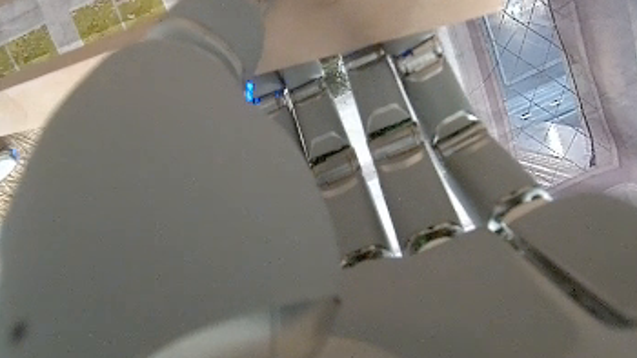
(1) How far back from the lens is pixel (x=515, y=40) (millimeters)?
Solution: Around 684 millimeters.
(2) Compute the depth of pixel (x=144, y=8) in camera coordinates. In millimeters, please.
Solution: Around 627 millimeters.
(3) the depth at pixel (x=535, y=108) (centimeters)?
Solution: 70.7 centimeters, roughly.
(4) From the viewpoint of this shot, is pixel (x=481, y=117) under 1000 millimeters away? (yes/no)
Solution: Yes.
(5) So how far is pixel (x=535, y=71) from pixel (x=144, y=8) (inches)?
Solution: 25.6 inches
